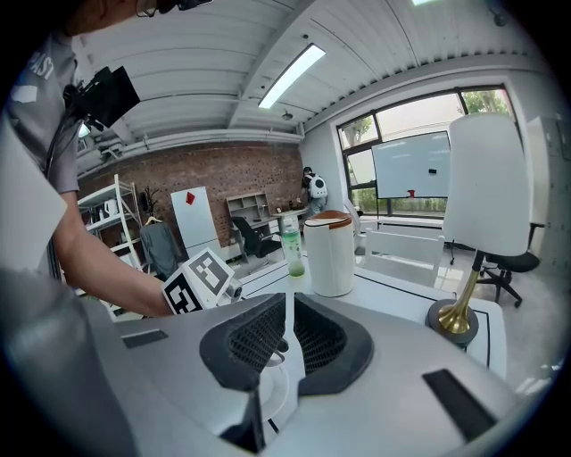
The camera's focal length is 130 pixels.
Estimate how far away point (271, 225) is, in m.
2.861
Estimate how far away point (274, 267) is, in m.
0.616
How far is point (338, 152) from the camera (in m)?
2.822
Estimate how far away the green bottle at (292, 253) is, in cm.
48.3
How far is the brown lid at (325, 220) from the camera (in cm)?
34.9
